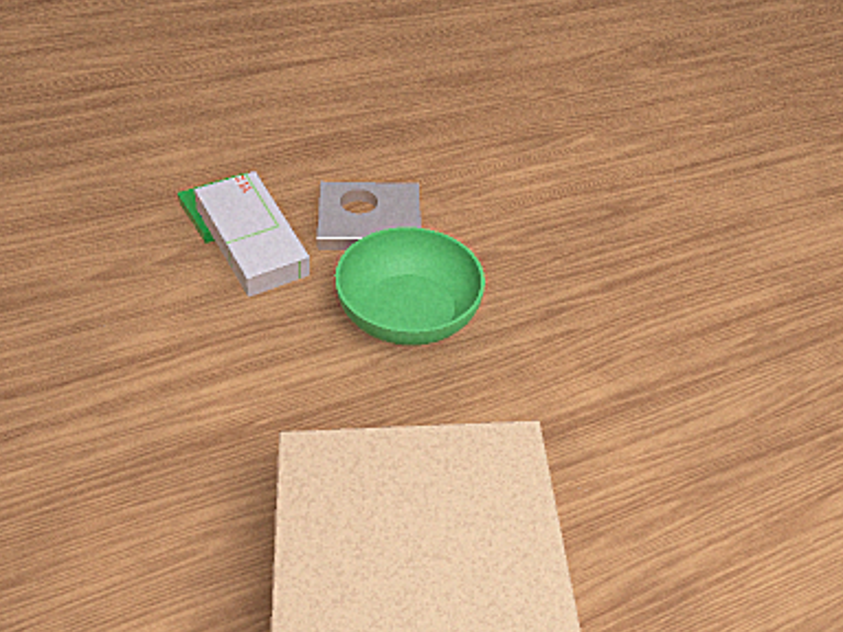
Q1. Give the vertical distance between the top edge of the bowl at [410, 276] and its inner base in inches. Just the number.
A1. 1.0

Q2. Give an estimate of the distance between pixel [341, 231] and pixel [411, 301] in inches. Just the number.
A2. 2.8

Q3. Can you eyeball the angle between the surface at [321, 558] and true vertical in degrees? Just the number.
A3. 90

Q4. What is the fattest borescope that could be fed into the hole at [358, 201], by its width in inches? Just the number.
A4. 1.0

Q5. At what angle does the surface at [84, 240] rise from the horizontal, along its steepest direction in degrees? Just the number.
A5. 0

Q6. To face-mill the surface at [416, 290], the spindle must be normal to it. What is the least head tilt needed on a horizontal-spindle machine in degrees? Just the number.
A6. 90

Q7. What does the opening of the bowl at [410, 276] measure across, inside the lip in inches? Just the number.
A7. 3.3

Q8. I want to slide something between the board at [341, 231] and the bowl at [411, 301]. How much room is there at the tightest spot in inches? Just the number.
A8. 0.5

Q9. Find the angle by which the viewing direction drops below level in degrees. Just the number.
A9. 47

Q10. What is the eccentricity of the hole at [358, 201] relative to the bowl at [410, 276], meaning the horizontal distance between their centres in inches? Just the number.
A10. 3.8

